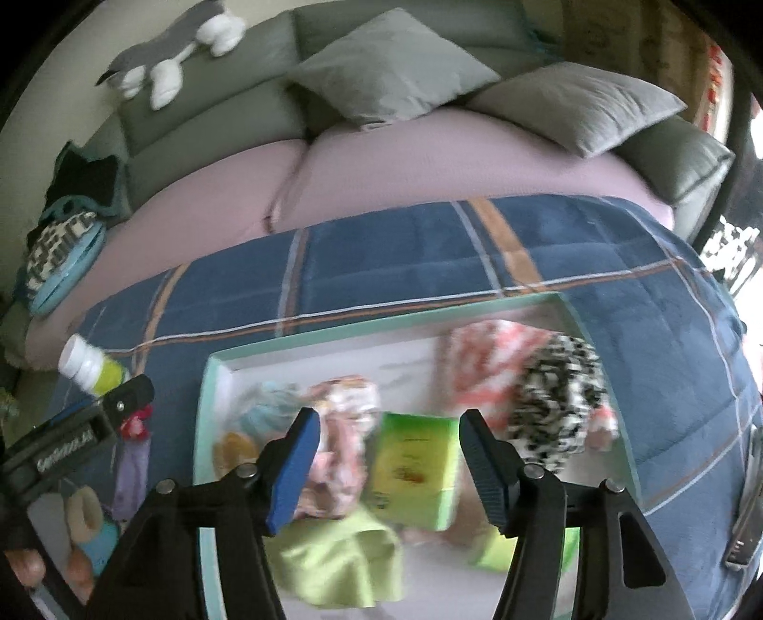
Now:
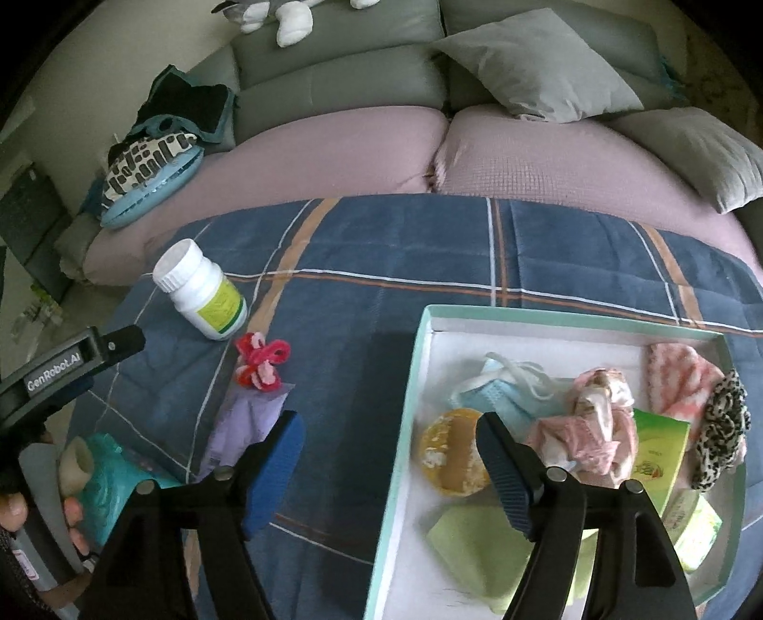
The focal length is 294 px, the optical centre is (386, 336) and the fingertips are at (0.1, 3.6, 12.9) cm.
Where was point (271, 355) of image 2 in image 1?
[139, 412]
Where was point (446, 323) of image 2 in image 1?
[238, 362]
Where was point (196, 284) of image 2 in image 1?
[86, 368]
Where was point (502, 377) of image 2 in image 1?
[259, 402]
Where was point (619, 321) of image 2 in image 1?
[391, 319]
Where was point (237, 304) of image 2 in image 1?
[119, 376]
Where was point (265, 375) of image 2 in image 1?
[134, 428]
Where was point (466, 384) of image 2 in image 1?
[240, 412]
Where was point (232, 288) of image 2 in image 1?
[114, 364]
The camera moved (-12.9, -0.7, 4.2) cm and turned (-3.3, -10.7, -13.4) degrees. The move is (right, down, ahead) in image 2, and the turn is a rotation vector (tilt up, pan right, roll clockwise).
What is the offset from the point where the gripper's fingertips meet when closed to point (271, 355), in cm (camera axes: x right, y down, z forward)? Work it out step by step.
Same point in image 1: (139, 412)
Lens distortion: too large to triangulate
Estimated depth ≈ 21.5 cm
Right of the camera ≈ -8.9 cm
Down from the camera ≈ 1.4 cm
From the fingertips = (right, down, depth) - fingertips = (-8.9, 1.4, 21.5) - (0.1, 3.6, 12.9) = (-9.0, -2.2, 8.6) cm
Would the fingertips close on that exact spot? no
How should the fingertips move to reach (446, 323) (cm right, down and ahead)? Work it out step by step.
Same point in image 1: (238, 362)
Lens distortion: too large to triangulate
Estimated depth ≈ 20.8 cm
Right of the camera = (x - centre x) * depth / focal length = (446 - 386) * 20.8 / 294 = 4.2 cm
Down from the camera = (y - centre y) * depth / focal length = (323 - 336) * 20.8 / 294 = -0.9 cm
From the fingertips = (right, down, depth) - fingertips = (4.2, -0.9, 20.8) - (0.1, 3.6, 12.9) = (4.1, -4.5, 7.9) cm
Would the fingertips close on that exact spot? no
